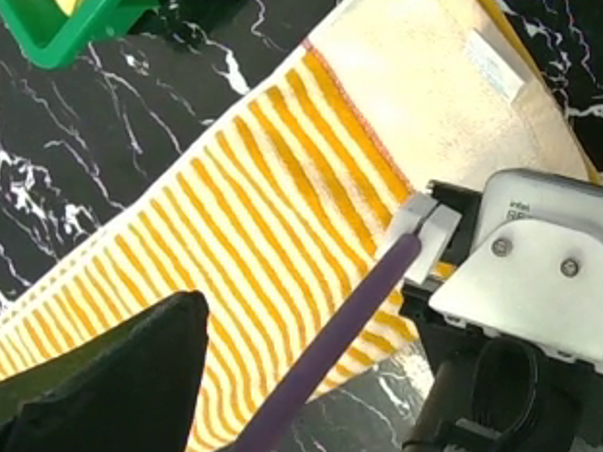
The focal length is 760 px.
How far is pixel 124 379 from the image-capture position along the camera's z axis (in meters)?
0.116

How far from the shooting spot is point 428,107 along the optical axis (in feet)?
1.268

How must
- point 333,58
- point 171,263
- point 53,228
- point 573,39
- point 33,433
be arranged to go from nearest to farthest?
1. point 33,433
2. point 573,39
3. point 333,58
4. point 171,263
5. point 53,228

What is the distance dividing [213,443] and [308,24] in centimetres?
29.7

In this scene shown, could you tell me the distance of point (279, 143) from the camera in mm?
447

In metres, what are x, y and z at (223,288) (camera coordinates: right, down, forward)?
(-0.049, 0.040, 0.505)

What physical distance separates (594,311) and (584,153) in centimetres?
17.5

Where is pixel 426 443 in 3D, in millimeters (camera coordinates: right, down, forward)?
(43, 75, 259)

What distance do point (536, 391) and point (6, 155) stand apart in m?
0.479

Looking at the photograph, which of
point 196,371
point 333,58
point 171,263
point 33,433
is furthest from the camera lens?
point 171,263

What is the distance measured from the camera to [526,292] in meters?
0.202

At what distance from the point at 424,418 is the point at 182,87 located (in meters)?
0.292

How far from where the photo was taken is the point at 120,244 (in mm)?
551

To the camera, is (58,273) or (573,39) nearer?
(573,39)

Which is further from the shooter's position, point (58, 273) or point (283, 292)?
point (58, 273)

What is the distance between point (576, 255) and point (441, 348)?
10.0cm

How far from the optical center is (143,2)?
45.6 centimetres

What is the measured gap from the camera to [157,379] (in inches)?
5.09

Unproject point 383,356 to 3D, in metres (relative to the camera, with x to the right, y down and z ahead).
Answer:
(0.049, 0.078, 0.452)

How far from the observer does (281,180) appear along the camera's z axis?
0.453m

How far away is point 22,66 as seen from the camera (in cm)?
56.7

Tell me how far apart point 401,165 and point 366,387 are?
0.148m

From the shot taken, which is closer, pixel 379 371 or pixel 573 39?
pixel 573 39
